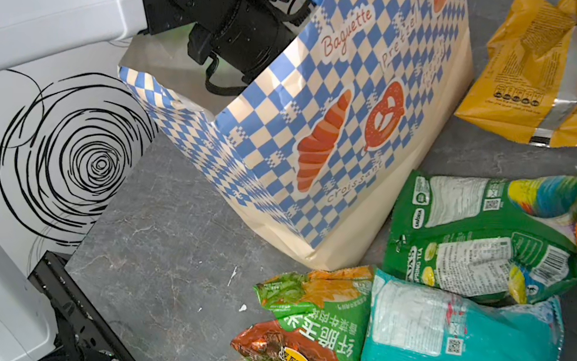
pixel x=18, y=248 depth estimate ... 64 centimeters
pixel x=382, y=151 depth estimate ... 35 centimeters
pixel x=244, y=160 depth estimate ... 26 centimeters
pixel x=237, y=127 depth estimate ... 24 centimeters
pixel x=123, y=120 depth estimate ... 74 centimeters
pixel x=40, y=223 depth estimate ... 66 centimeters
